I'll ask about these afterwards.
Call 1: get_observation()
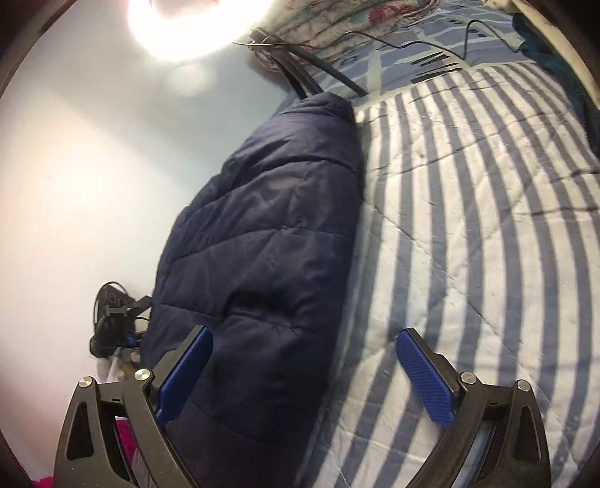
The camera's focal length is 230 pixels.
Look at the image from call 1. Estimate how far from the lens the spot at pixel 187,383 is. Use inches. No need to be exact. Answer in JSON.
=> {"result_in": 3}
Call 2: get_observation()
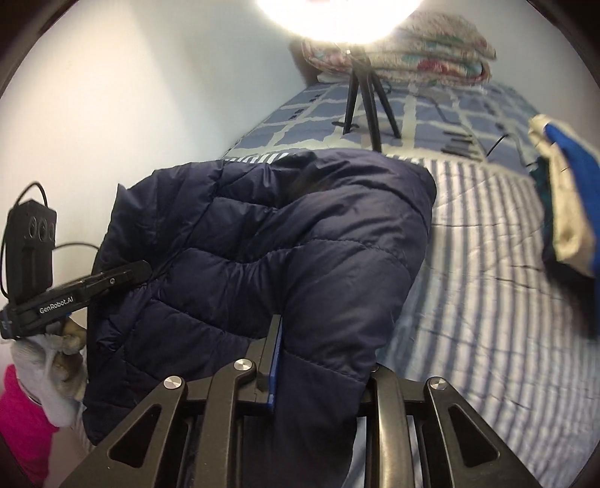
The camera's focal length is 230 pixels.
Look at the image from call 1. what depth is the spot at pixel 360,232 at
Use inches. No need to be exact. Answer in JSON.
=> {"result_in": 7}
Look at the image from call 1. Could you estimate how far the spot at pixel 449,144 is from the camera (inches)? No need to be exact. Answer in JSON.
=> {"result_in": 5}
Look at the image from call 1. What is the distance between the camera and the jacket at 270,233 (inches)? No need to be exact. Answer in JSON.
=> {"result_in": 6}
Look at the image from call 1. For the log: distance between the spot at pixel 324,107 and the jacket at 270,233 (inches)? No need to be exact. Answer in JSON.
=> {"result_in": 6}
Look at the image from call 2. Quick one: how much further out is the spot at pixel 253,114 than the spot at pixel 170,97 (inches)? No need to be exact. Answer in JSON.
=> {"result_in": 10}
